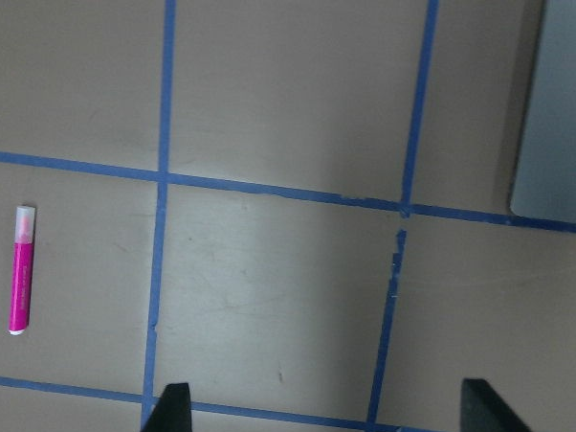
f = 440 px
Query: Are the gripper fingertips closer than 800 mm to the pen?
[A] No [B] Yes
Result: [B] Yes
